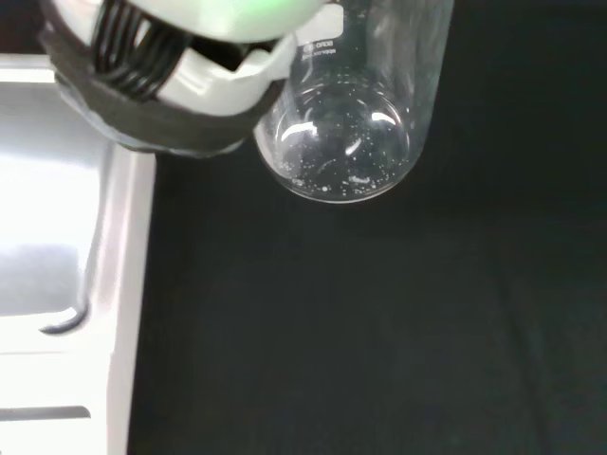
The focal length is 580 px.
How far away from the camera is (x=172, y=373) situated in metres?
0.320

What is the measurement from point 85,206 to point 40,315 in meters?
0.059

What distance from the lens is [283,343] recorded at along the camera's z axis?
1.098 feet

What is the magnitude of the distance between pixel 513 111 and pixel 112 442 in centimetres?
33.2

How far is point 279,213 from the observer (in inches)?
14.68

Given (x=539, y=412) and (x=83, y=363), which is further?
(x=539, y=412)

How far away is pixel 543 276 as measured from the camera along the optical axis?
0.367 metres

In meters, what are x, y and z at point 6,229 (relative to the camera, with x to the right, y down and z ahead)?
(-0.139, 0.001, 0.271)

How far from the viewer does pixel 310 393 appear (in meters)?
0.323

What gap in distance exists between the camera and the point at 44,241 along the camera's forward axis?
0.270 metres

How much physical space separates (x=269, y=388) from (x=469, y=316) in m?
0.127

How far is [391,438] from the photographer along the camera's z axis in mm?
316

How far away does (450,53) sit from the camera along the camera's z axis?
0.437 metres

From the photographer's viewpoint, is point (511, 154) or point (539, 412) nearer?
point (539, 412)

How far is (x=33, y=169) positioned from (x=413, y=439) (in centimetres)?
24.3

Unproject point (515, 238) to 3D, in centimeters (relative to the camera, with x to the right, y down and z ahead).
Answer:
(13.5, 0.6, 37.6)

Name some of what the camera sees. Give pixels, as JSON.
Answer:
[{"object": "beaker", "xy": [356, 104]}]

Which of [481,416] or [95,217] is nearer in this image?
[95,217]
